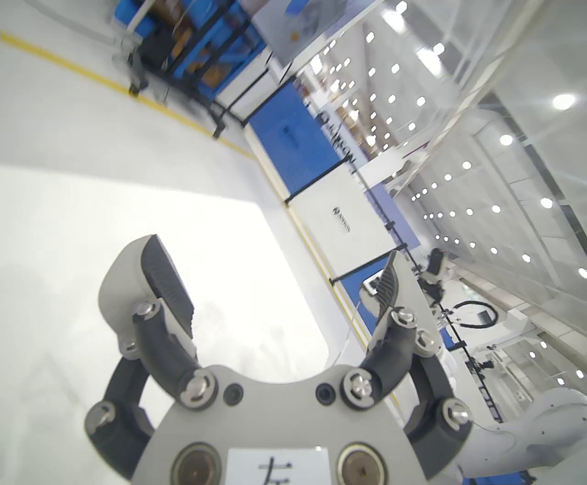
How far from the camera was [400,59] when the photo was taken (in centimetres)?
715.2

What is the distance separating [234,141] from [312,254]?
1.925 m

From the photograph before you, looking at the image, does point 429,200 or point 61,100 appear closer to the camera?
point 61,100

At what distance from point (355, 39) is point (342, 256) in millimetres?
8781

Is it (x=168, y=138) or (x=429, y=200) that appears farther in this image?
(x=429, y=200)

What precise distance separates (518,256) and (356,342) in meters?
8.707

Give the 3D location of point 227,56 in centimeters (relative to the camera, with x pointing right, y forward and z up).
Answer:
(-67.3, 245.6, 218.3)

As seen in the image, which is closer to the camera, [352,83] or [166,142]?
[166,142]

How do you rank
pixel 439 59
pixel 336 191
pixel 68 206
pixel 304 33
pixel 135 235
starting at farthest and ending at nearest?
pixel 439 59
pixel 336 191
pixel 304 33
pixel 135 235
pixel 68 206

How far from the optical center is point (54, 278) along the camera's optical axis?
0.237 metres

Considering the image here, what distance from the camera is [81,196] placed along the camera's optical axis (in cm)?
30.5

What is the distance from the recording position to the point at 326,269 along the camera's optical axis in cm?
335.8

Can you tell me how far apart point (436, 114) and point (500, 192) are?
3.604m

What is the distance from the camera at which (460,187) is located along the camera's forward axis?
25.919 feet

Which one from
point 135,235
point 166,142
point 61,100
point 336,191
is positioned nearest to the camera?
point 135,235

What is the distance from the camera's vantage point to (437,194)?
8259mm

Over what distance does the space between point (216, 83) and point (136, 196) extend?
122.88 inches

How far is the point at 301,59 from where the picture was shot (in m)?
2.860

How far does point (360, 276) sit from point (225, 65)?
3.269 meters

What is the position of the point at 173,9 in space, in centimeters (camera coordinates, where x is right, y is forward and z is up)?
(-118.4, 209.2, 246.4)

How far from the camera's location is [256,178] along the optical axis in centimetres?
293.1

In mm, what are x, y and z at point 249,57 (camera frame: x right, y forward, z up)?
(-429, 2552, 2248)

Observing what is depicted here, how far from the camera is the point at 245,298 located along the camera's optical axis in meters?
0.506
